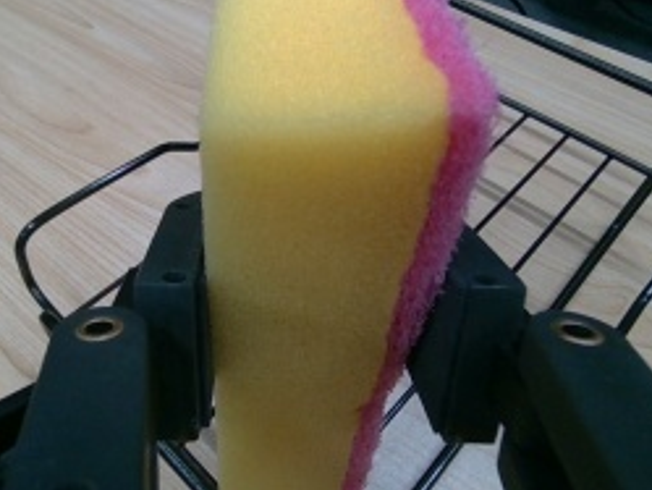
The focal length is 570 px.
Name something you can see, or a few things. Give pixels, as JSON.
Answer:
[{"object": "yellow sponge", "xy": [320, 192]}]

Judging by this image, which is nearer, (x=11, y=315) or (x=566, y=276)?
(x=11, y=315)

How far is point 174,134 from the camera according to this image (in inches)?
10.70

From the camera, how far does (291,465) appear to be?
96mm

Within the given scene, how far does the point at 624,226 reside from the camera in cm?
24.4

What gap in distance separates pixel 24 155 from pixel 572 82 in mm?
286

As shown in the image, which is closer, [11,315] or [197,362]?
[197,362]

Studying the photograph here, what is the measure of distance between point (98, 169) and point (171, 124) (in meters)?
0.044

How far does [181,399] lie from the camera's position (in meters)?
0.078

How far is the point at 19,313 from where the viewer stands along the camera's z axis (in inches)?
8.09

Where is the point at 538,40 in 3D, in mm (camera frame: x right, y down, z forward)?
(81, -79, 226)

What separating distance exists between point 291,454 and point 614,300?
0.180 metres

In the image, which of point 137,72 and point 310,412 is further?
point 137,72

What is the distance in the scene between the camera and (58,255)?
22.3 cm

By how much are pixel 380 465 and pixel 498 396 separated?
0.373 ft

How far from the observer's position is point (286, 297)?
2.73 inches

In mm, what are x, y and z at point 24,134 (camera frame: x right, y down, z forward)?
(-149, -54, 264)

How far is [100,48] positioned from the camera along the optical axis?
1.025ft
